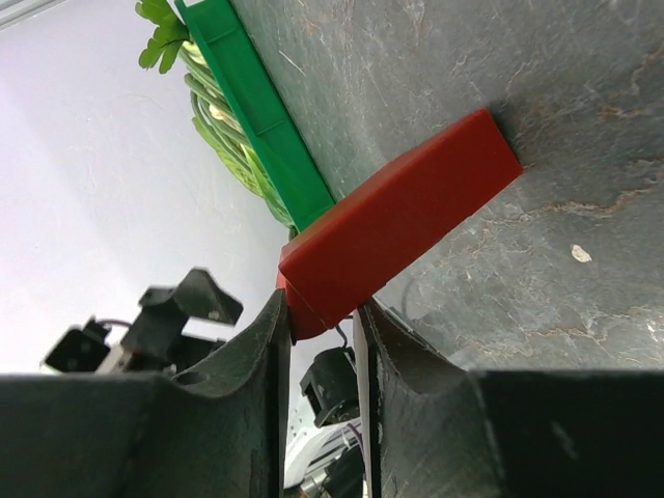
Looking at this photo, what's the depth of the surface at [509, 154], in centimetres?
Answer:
12.6 centimeters
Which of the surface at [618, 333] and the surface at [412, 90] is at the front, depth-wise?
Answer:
the surface at [618, 333]
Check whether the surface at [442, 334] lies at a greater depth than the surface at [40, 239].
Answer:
nope
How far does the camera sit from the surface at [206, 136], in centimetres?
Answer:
66.6 centimeters
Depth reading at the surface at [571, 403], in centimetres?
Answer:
3.3 centimeters
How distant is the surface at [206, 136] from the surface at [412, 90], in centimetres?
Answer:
56.2 centimeters
